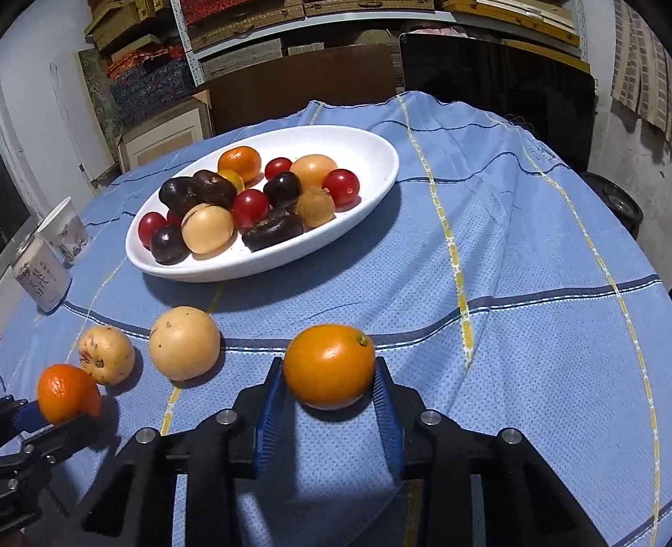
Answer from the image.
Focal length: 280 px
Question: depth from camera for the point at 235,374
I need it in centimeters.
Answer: 13.6 centimeters.

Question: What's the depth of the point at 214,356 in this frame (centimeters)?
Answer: 13.4 centimeters.

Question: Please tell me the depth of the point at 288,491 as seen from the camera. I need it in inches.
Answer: 3.6 inches.

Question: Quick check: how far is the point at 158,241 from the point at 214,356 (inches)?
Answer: 4.5 inches.

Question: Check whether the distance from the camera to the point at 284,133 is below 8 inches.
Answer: No.

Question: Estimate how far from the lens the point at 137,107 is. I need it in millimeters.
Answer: 1062 millimeters.

